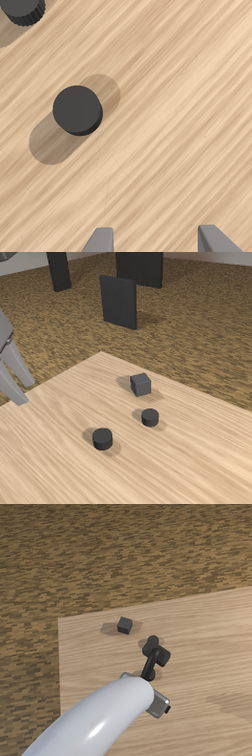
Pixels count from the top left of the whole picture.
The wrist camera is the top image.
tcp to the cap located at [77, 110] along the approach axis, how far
17.0 cm.

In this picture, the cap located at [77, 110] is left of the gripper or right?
Left.

